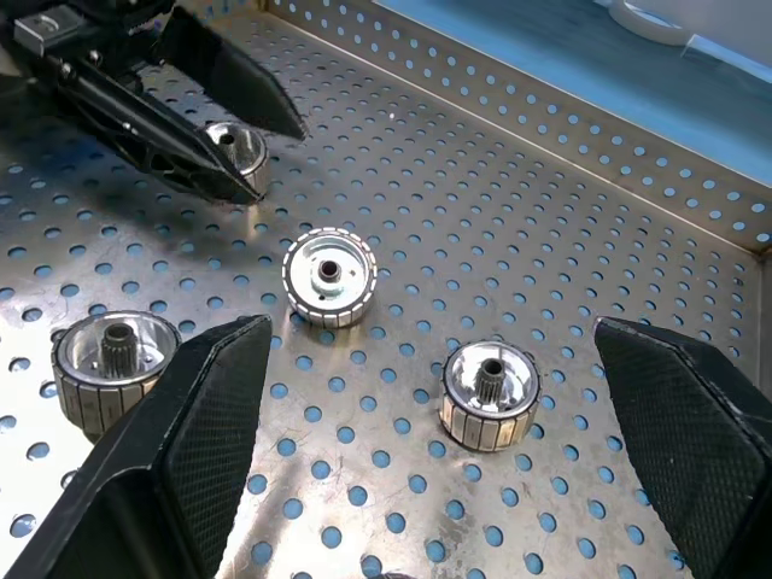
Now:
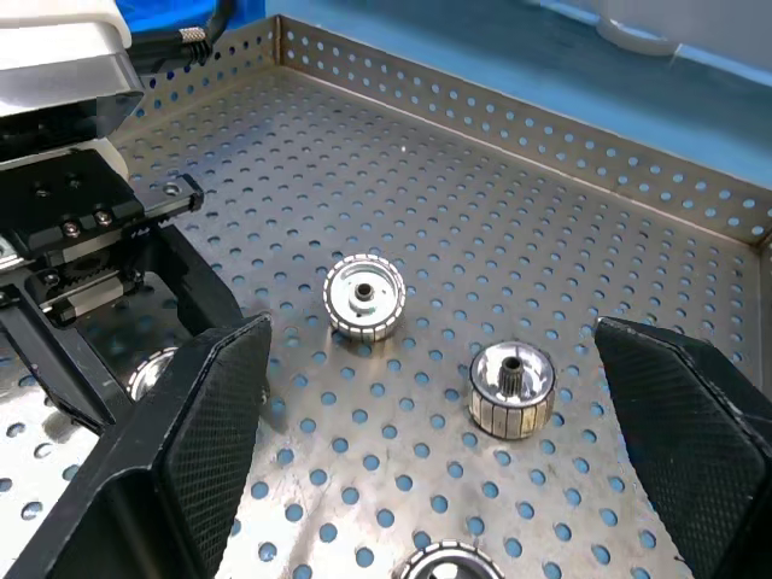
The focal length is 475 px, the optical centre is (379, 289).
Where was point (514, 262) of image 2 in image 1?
[502, 250]
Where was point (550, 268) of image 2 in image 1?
[541, 260]
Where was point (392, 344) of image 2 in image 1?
[359, 332]
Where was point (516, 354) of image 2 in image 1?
[499, 356]
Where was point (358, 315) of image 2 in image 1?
[321, 297]
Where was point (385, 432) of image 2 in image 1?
[340, 434]
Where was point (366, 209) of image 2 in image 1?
[343, 178]
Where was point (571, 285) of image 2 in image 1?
[562, 280]
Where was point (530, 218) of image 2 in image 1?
[523, 204]
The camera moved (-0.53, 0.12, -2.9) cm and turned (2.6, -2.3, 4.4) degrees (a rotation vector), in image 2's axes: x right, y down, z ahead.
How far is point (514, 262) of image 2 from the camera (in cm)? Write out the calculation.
In image 1: (502, 250)
Lens distortion: small
Corrected for the turn = (502, 250) rotated by (-2.6, 2.3, -4.4) degrees = (520, 261)
Shift in x = 520 - 514 = 6 px, too small to triangulate
Estimated depth: about 27.6 cm
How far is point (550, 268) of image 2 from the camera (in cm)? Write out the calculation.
In image 1: (541, 260)
Lens distortion: small
Corrected for the turn = (541, 260) rotated by (-2.6, 2.3, -4.4) degrees = (560, 268)
Shift in x = 560 - 550 = 10 px
Pixels from centre = 560 - 379 = 181 px
Depth = (focal length * move right - pixels from centre * move ahead) / shift = (475 * (-0.53) - 181 * (-2.9)) / 10 = (-251.75 - (-524.9)) / 10 = 273.15 / 10 = 27.3 cm
